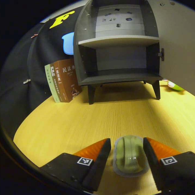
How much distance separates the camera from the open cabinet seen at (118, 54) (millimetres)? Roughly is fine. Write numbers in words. Four hundred ninety-three millimetres.
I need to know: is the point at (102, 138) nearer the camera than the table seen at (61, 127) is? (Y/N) Y.
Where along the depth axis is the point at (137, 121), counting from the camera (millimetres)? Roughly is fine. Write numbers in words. Two hundred fifty-four millimetres.
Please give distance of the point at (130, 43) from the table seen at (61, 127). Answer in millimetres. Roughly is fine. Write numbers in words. Five hundred thirty-seven millimetres.
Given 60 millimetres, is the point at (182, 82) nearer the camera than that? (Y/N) N.
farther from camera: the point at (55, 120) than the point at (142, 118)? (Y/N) Y.
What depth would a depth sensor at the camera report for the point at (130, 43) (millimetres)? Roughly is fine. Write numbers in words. Three hundred forty-two millimetres.
